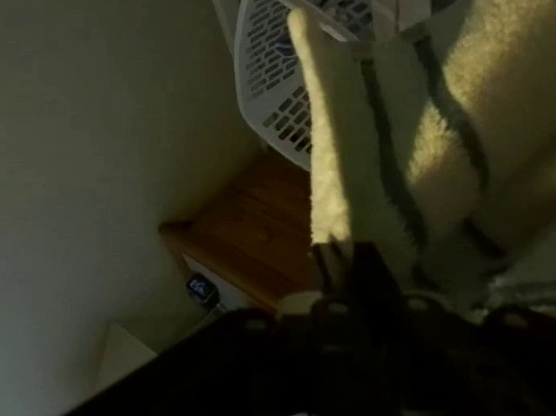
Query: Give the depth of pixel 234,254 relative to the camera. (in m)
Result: 1.8 m.
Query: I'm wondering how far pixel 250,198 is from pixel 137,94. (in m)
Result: 0.5 m.
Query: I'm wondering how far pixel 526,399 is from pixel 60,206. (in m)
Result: 1.7 m.
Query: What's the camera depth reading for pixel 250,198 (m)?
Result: 2.0 m.
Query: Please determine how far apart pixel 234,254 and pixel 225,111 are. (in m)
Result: 0.5 m.
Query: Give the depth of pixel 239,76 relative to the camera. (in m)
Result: 1.7 m.
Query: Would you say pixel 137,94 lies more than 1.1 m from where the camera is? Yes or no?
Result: Yes.
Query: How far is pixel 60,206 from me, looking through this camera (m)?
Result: 1.7 m.
